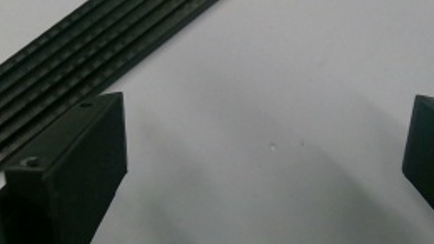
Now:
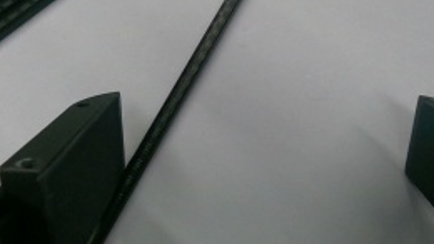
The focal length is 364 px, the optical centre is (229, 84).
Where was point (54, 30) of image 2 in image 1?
out of view
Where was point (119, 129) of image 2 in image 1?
on the gripper
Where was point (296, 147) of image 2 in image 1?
out of view
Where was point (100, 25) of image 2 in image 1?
hidden
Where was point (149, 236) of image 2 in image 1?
out of view
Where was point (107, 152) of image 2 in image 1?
on the gripper
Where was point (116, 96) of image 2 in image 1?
on the gripper
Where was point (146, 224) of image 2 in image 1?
out of view
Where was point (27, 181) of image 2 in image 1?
on the gripper
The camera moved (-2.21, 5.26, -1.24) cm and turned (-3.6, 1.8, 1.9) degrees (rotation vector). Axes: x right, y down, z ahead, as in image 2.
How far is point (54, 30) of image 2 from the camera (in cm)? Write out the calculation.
In image 1: out of view, so can't triangulate
Depth by eye ≈ 12.4 cm
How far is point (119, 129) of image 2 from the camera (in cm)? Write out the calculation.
In image 1: it moves with the camera, so can't triangulate
Depth by eye ≈ 9.0 cm
